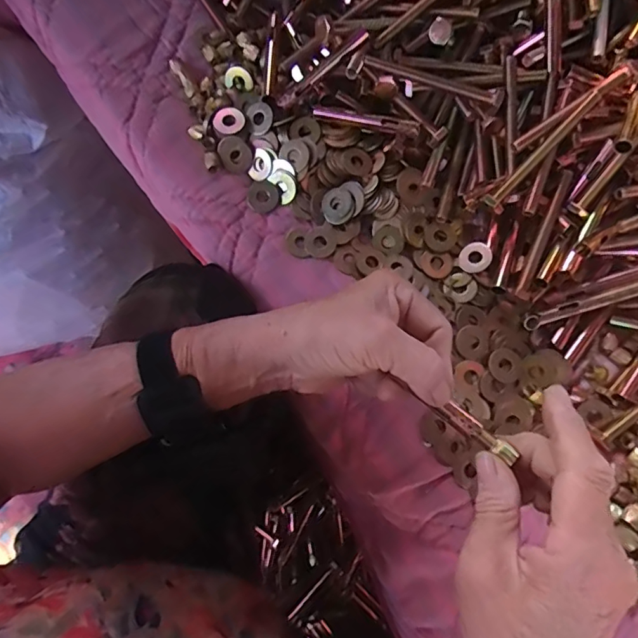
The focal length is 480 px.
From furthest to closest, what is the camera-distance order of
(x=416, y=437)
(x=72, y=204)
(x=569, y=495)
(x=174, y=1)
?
(x=72, y=204)
(x=174, y=1)
(x=416, y=437)
(x=569, y=495)

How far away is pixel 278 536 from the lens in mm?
697

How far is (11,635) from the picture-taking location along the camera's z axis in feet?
0.704

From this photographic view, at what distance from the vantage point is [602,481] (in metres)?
0.206

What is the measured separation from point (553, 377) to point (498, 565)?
17.2cm

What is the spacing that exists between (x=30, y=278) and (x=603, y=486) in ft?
2.269

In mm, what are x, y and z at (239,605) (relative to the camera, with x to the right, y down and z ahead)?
(-59, 212, 358)

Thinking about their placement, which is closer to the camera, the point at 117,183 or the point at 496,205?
the point at 496,205

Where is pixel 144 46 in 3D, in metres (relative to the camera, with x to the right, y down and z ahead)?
(-0.146, -0.228, 0.405)

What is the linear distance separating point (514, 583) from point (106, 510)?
0.273 m

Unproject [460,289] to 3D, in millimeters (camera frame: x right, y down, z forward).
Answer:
(109, -23, 372)

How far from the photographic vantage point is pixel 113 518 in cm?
34.7

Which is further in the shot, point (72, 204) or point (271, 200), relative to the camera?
point (72, 204)

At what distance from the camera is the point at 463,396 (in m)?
0.346

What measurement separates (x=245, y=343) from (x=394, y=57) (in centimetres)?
25.6

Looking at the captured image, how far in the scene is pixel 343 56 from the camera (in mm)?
360

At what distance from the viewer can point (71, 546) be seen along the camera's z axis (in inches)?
14.05

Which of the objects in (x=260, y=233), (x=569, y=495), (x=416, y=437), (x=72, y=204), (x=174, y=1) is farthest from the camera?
(x=72, y=204)

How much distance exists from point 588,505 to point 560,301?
195mm

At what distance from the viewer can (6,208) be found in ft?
1.918

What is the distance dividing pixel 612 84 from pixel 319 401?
31.2 cm

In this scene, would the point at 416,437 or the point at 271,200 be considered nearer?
the point at 416,437

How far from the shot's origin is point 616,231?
350 mm
